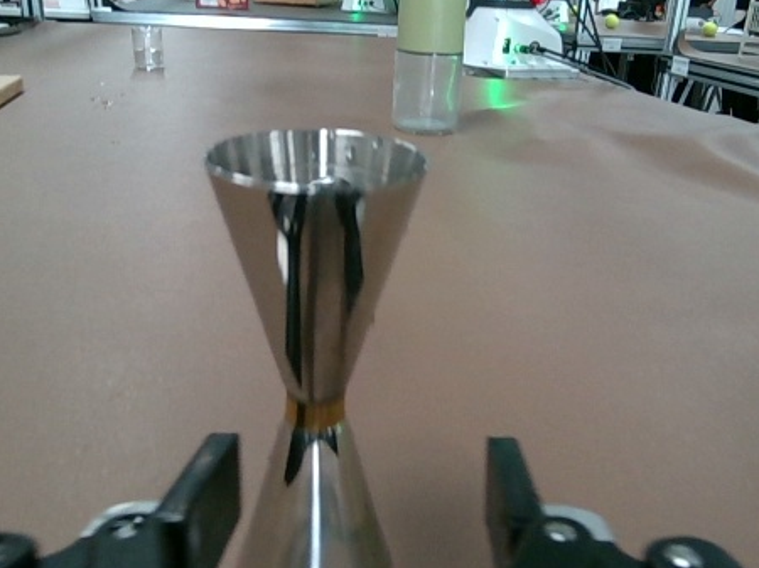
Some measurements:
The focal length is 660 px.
[request] Can you tell how far the jigger is from the camera in millimeters?
[reply] 115 mm
[request] Work out how much the end effector should move sideways and vertically to point at the jigger. Measure in millimeters.
[reply] 5 mm left; 69 mm up
